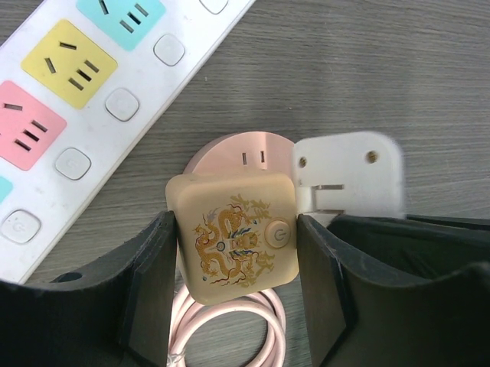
On the horizontal interval spanning the centers of the white power strip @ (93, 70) and the beige cube adapter, which end, left or right, is the white power strip at?
left
After rotating the picture half a turn, is the beige cube adapter on the right or left of the white power strip?
left
If this image were displayed mirrored, would the socket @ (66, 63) show up on the right or left half?
right
